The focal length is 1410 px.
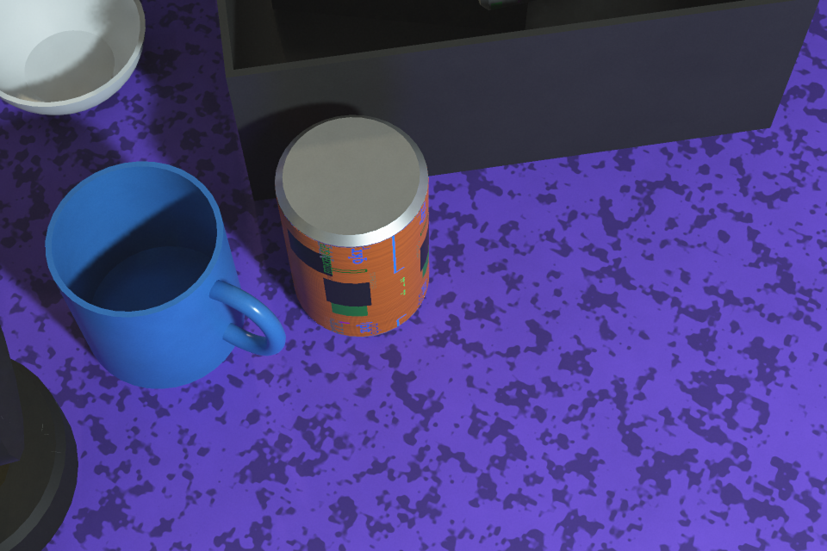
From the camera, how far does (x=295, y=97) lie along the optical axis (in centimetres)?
71.4

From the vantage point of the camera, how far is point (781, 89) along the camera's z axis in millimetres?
780

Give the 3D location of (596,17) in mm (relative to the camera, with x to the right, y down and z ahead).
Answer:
(110, -155, 848)

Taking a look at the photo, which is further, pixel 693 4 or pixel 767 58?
pixel 693 4

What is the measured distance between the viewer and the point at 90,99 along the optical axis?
788mm

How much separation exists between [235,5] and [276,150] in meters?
0.129

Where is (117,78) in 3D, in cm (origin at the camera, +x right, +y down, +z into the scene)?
(-16.6, -11.0, 79.0)

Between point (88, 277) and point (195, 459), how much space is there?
4.50 inches

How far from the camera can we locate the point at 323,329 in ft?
2.492

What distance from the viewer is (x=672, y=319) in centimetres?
75.9

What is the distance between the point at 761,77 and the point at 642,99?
66 millimetres

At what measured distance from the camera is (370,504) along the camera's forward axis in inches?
28.13

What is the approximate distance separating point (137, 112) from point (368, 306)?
20.7 cm

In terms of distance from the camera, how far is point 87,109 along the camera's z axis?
0.826 meters

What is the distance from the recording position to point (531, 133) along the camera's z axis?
30.68 inches

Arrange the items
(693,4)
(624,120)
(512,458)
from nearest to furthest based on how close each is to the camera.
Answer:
1. (512,458)
2. (624,120)
3. (693,4)

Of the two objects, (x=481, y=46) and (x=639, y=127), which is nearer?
(x=481, y=46)
